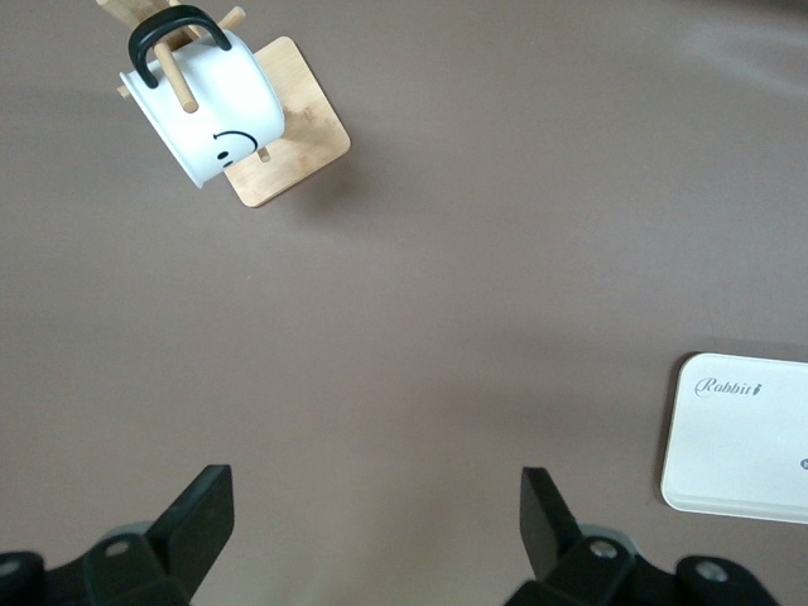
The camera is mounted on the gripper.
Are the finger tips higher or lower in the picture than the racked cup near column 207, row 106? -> Lower.
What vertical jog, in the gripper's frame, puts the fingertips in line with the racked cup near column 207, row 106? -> Up by 18.9 cm.
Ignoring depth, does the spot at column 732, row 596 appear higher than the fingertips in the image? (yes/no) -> No.
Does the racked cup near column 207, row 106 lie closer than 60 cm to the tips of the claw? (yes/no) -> Yes.
